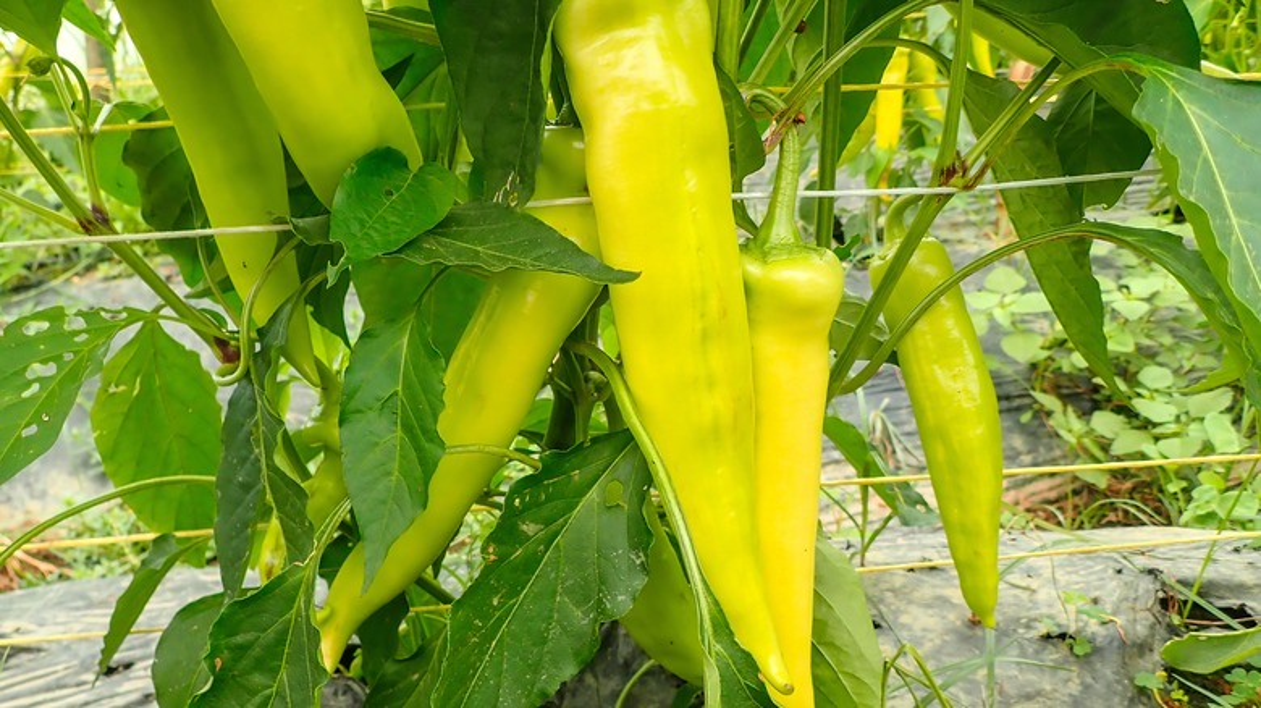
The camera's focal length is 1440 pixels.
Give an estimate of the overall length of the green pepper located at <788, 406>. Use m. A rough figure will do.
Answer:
about 0.18 metres
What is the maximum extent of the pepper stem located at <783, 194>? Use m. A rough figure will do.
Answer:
about 0.04 metres
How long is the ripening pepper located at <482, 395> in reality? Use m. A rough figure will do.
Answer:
about 0.19 metres
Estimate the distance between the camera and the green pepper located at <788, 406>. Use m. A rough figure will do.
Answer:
about 0.45 metres
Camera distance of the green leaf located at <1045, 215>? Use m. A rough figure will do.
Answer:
about 0.57 metres
